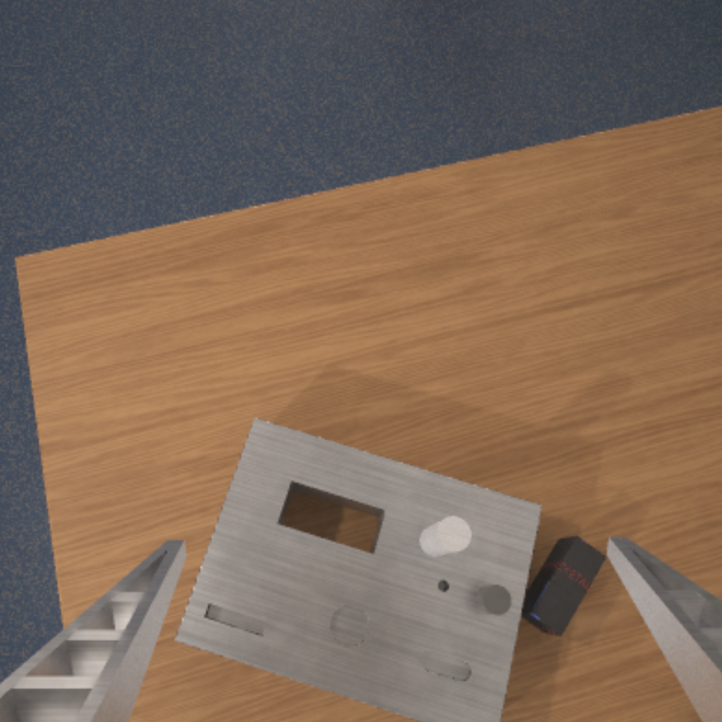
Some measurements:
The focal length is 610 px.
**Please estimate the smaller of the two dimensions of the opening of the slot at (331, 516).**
2.4 centimeters

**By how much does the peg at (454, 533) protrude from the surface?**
4.8 centimeters

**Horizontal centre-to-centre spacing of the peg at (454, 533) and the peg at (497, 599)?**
4.0 centimeters

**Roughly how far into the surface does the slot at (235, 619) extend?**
0.8 centimeters

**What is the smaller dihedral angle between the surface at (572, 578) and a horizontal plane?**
0 degrees

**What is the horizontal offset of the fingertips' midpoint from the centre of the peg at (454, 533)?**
4.8 centimeters

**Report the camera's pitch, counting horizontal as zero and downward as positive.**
69 degrees

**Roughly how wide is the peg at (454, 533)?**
1.6 centimeters

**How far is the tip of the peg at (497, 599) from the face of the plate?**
1.3 centimeters

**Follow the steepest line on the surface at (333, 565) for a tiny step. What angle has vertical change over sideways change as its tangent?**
0 degrees

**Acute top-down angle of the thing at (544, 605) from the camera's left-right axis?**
54 degrees

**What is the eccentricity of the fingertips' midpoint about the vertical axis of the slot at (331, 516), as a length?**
2.8 centimeters

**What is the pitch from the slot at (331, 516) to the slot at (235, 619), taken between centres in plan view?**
7.1 centimeters

